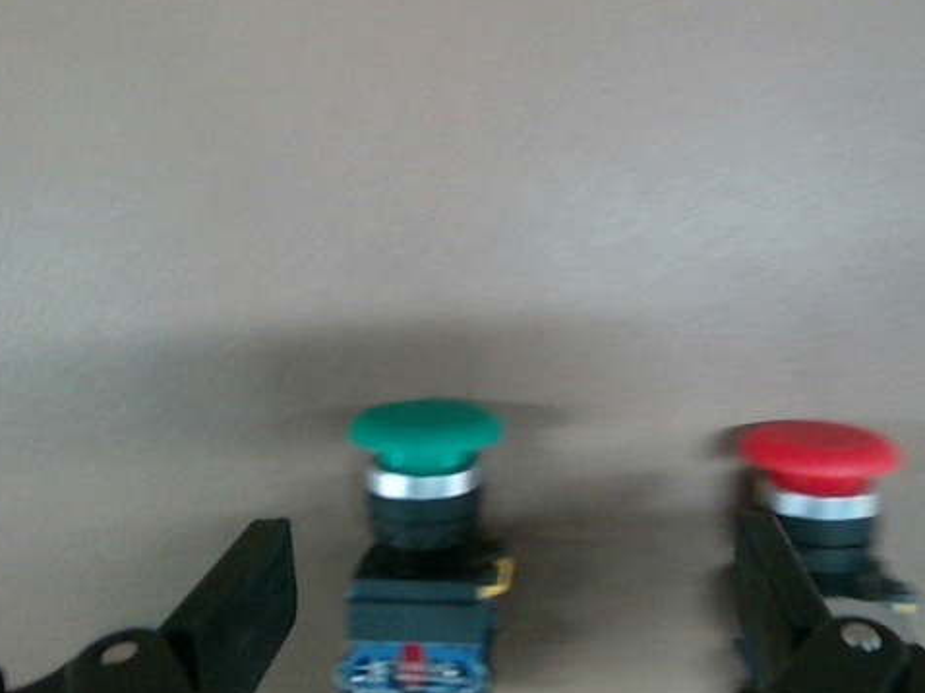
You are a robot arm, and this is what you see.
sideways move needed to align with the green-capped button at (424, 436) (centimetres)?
2.3 cm to the left
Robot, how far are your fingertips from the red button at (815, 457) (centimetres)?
approximately 7.4 cm
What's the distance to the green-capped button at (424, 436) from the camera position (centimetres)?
approximately 18.1 cm
